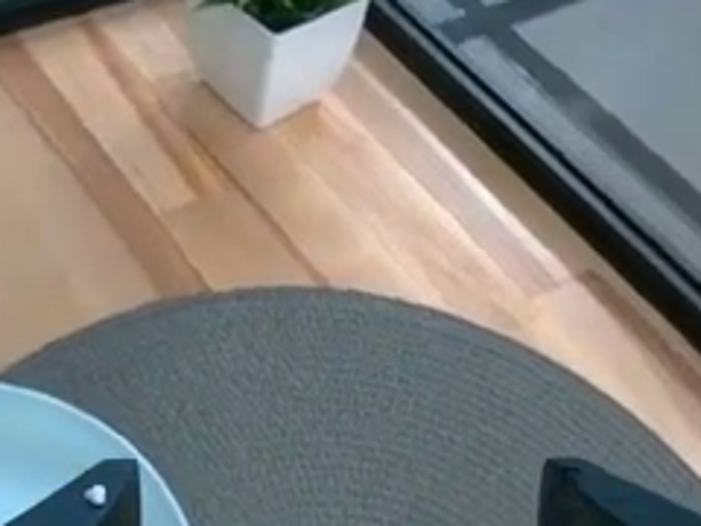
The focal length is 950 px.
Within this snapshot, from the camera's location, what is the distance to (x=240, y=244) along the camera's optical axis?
0.448 m

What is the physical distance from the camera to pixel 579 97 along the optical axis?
201.0 cm

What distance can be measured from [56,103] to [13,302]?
0.129 meters

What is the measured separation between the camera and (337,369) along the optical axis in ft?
1.352

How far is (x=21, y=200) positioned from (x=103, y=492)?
0.374 m

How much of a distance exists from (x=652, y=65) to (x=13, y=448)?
1.993 metres

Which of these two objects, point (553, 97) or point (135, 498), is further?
point (553, 97)

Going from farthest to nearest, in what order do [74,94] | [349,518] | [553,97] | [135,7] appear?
1. [553,97]
2. [135,7]
3. [74,94]
4. [349,518]

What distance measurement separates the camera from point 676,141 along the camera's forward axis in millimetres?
1976

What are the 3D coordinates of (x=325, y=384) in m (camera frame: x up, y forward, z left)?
(-0.052, 0.406, 0.011)

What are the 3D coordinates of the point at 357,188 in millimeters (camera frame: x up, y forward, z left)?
(37, 488, -2)

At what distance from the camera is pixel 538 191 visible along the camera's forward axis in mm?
510

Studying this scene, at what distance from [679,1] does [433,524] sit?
2182 mm

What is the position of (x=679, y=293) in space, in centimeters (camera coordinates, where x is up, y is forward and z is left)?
(-1.6, 46.5, -15.5)

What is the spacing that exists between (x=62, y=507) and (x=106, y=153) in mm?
400

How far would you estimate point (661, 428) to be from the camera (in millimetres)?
429

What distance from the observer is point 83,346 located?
0.393 m

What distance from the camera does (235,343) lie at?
410 mm

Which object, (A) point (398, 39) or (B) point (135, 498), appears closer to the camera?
(B) point (135, 498)

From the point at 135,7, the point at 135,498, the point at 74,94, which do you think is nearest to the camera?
the point at 135,498

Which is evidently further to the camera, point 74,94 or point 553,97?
point 553,97

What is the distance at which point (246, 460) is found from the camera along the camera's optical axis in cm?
37.5

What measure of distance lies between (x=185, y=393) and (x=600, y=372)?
190 millimetres
